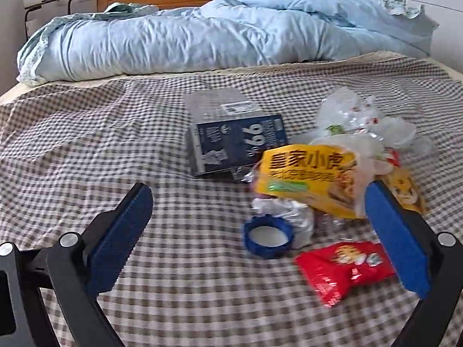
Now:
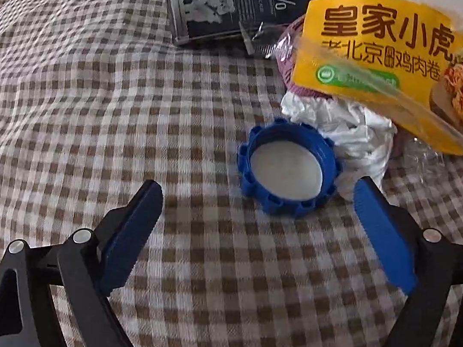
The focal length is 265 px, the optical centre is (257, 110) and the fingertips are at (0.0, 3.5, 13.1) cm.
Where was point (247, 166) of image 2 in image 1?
[247, 237]
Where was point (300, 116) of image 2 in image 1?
[263, 208]
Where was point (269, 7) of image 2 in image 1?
[244, 155]
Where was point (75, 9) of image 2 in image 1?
[121, 144]
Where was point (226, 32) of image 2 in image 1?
[223, 169]
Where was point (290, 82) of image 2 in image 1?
[255, 192]
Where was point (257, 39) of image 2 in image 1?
[238, 173]
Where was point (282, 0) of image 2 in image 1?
[251, 151]
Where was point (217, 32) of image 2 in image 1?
[218, 169]
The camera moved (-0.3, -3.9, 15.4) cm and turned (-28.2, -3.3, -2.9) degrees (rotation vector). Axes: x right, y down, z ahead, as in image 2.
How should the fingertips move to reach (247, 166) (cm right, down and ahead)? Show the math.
Same point in image 1: (247, 237)
Lens distortion: too large to triangulate
Depth by eye ≈ 12.7 cm
Right of the camera = (x − centre x) × depth / focal length = (247 − 257) × 12.7 / 265 = -0.5 cm
Down from the camera = (y − centre y) × depth / focal length = (166 − 110) × 12.7 / 265 = 2.7 cm
From the fingertips = (right, down, depth) − fingertips = (-0.5, 2.7, 12.7) − (0.0, 3.5, 13.1) = (-0.5, -0.8, -0.4) cm
If I closed now, would that point be between the fingertips? yes
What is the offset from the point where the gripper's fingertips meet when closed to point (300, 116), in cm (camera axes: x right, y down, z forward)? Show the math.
Same point in image 1: (263, 208)
Lens distortion: too large to triangulate
Depth by eye ≈ 13.8 cm
Right of the camera = (x − centre x) × depth / focal length = (300 − 257) × 13.8 / 265 = 2.2 cm
Down from the camera = (y − centre y) × depth / focal length = (116 − 110) × 13.8 / 265 = 0.3 cm
From the fingertips = (right, down, depth) − fingertips = (2.2, 0.3, 13.8) − (0.0, 3.5, 13.1) = (2.2, -3.2, 0.7) cm
If I closed now, would that point be between the fingertips? no
